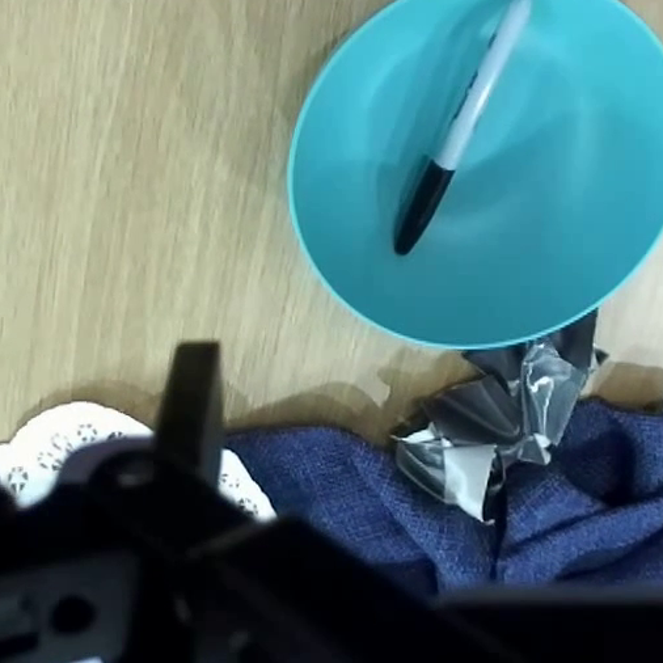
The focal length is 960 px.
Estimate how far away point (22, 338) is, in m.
0.489
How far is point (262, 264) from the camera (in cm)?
47.8
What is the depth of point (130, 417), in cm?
50.2
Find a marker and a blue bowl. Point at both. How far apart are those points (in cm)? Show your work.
Marker: pixel (438, 174), depth ≈ 43.1 cm
Blue bowl: pixel (548, 223), depth ≈ 46.5 cm
Difference across the image ≈ 6.2 cm
Depth difference = 46.5 - 43.1 = 3.4 cm
Straight-line distance = sqrt(difference across the image^2 + depth difference^2) = sqrt(6.2^2 + 3.4^2) = 7.1 cm
